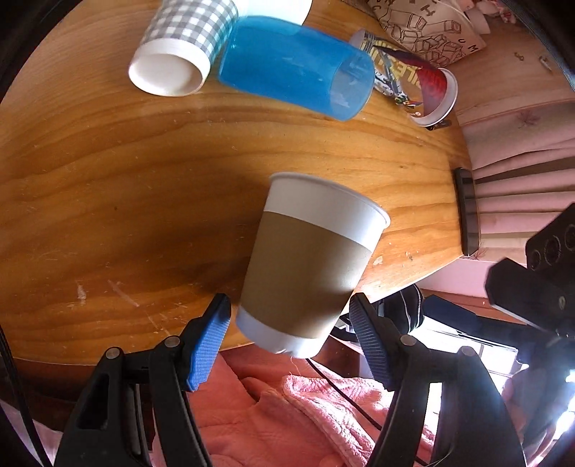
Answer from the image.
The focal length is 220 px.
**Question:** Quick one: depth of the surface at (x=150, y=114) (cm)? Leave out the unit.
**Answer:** 11.5

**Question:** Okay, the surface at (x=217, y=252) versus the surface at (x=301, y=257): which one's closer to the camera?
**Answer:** surface at (x=301, y=257)

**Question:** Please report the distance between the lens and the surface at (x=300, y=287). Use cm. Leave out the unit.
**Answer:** 10.1

